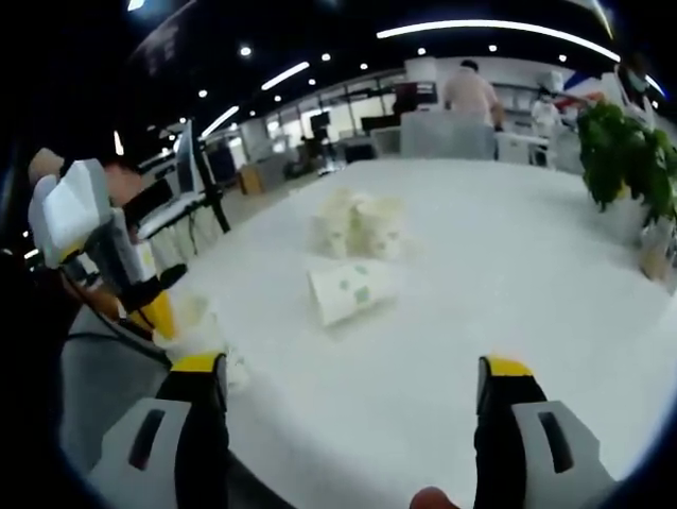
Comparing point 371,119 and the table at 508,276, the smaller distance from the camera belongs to the table at 508,276.
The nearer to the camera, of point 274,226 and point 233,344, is point 233,344.
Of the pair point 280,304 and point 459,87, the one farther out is point 459,87.
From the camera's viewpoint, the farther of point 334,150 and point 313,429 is point 334,150.
